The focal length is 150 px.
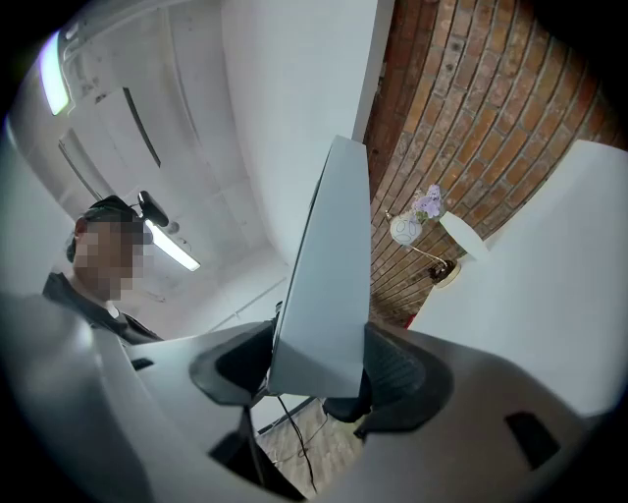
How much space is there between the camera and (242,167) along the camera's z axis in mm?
1888

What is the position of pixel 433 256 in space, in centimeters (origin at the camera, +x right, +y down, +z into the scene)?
(63.4, 2.1, 66.9)

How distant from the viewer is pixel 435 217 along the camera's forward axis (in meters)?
0.438

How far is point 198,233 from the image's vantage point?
85.68 inches

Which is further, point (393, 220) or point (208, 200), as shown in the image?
point (208, 200)

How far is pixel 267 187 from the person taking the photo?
1652 millimetres

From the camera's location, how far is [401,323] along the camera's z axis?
4.069ft

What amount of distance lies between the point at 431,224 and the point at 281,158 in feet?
3.712

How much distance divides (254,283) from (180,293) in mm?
1984

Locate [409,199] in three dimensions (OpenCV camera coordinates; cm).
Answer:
(46.4, -25.9, 62.9)

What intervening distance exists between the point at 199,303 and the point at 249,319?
4.251 feet

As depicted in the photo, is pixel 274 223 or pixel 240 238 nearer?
pixel 274 223

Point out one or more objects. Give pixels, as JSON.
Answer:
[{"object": "tabletop", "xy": [549, 295]}, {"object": "folder", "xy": [330, 285]}]

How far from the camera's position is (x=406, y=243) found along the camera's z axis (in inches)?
22.35

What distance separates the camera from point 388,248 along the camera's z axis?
0.926 metres

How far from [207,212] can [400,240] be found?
2621mm

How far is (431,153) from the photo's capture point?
0.431m

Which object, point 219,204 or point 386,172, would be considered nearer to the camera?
point 386,172
